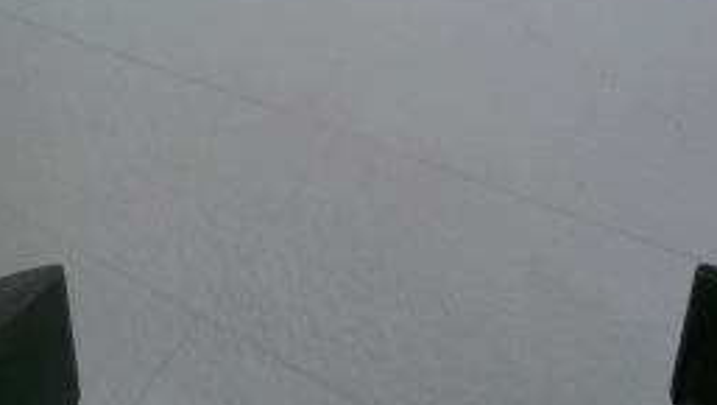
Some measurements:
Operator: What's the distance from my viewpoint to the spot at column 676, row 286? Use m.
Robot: Maybe 0.198 m.
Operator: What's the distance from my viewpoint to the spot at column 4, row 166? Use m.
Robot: Maybe 0.248 m.
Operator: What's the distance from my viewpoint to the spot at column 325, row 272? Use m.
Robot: Maybe 0.208 m.
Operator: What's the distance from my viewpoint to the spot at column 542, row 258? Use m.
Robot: Maybe 0.207 m.
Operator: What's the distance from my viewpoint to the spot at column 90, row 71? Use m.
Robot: Maybe 0.281 m.
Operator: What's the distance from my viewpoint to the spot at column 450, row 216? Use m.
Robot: Maybe 0.219 m.
